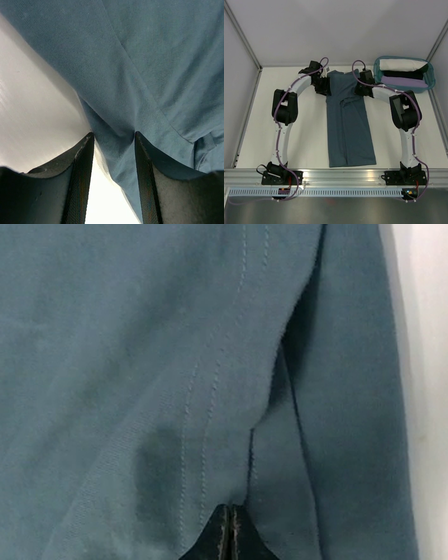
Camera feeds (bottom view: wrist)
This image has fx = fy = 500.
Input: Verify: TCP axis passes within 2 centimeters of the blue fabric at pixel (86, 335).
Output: no
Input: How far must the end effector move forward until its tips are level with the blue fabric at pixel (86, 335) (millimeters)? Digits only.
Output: 48
